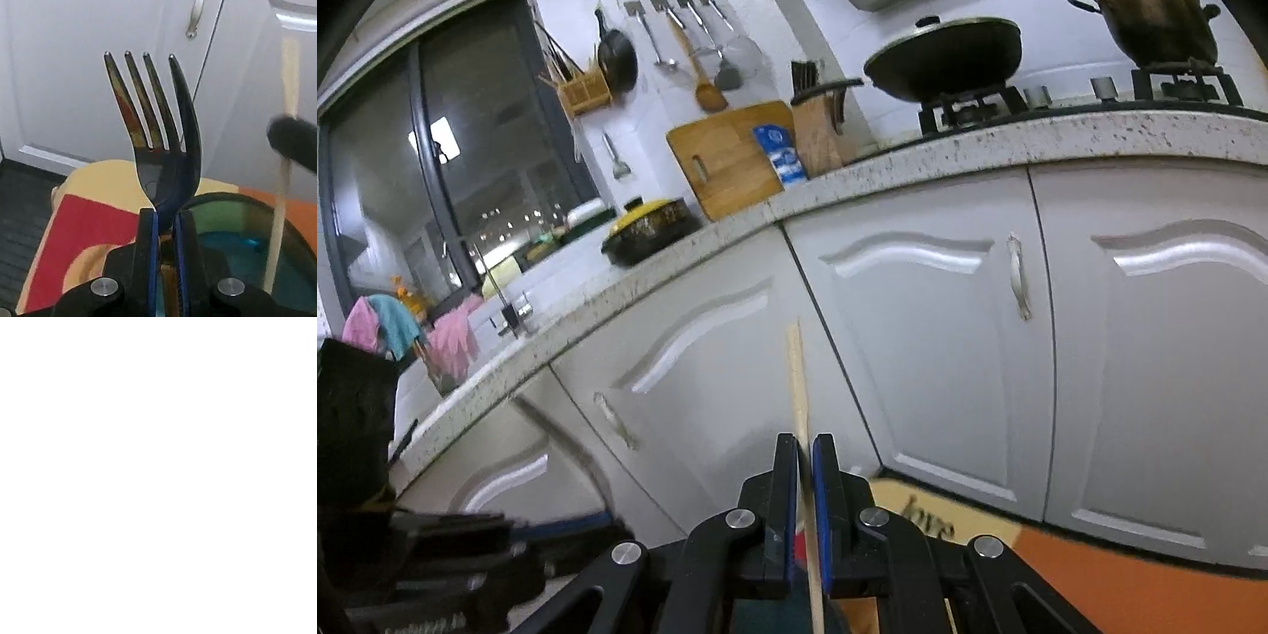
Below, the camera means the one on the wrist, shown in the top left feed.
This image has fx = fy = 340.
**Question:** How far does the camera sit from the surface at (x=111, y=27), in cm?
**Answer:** ~55.2 cm

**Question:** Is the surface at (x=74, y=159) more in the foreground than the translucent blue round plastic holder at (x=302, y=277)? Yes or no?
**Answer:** No

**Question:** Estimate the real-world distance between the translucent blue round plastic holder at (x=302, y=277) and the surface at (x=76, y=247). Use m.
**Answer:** ~0.197 m

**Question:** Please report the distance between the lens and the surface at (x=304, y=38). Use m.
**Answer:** ~0.499 m

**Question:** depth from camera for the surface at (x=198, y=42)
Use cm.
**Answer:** ~54.6 cm

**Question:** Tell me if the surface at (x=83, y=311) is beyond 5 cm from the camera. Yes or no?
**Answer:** Yes

